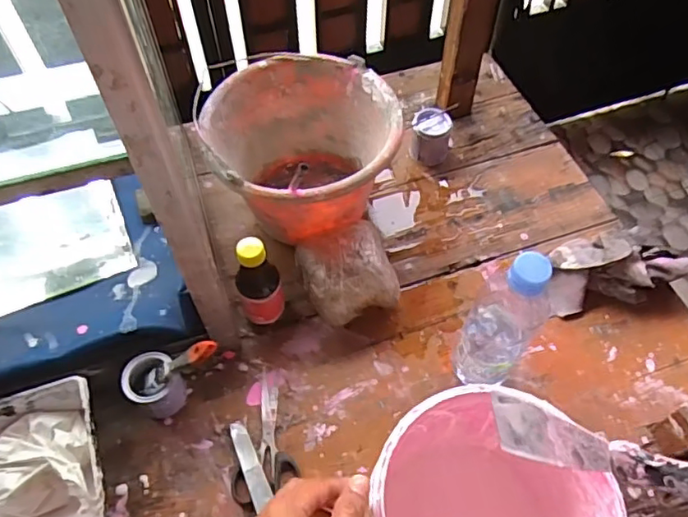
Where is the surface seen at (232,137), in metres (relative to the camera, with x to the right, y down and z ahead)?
(-0.147, -0.159, 0.759)

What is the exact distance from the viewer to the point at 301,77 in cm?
77.8

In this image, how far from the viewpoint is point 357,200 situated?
715 mm

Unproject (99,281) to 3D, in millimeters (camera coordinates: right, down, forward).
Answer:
(-301, 28, 708)

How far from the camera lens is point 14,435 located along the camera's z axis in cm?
60.2

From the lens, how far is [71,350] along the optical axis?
63.3cm

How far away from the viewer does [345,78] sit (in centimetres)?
76.2

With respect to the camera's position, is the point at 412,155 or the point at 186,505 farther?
the point at 412,155

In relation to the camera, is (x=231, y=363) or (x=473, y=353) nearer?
(x=473, y=353)

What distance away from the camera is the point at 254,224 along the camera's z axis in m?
0.81

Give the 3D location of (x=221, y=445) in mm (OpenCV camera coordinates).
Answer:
(-137, 208, 641)

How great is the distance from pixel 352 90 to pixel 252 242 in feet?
0.91

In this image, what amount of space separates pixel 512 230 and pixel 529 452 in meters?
0.43

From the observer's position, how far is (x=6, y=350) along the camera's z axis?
0.65 meters

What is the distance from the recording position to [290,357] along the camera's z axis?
2.288 feet

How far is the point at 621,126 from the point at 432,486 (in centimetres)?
173.7

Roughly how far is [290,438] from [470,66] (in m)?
0.57

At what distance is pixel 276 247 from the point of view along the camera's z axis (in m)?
0.79

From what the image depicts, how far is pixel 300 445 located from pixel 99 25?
18.48 inches

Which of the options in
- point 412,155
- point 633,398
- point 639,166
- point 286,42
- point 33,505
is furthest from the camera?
point 639,166

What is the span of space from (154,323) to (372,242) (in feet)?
0.89

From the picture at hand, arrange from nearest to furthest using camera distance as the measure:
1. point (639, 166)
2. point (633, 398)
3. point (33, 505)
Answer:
point (33, 505), point (633, 398), point (639, 166)

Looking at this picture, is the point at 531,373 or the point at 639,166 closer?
the point at 531,373
